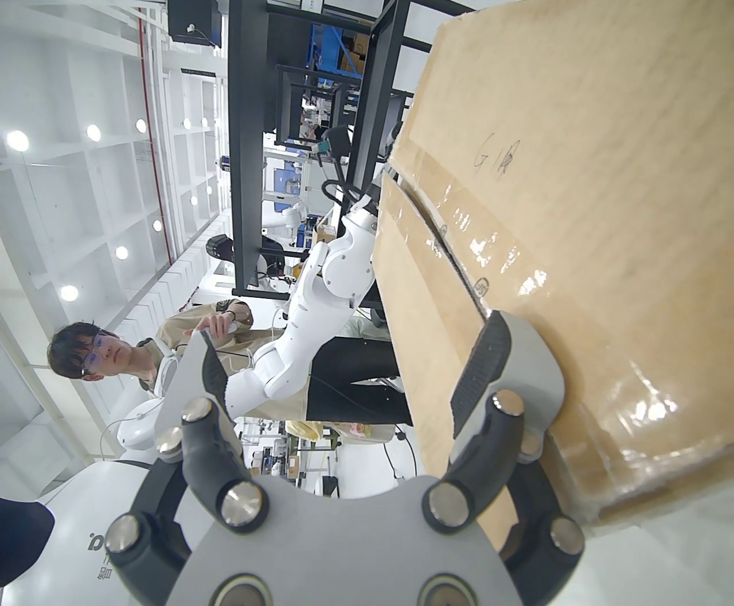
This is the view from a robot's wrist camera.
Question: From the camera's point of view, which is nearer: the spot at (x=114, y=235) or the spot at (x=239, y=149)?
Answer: The spot at (x=239, y=149)

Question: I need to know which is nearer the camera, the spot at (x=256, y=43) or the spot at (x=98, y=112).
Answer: The spot at (x=256, y=43)

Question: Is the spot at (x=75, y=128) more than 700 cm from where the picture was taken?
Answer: No

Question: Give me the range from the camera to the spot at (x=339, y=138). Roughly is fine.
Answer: Around 36 cm

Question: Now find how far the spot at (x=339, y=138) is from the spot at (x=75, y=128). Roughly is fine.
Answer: Around 489 cm

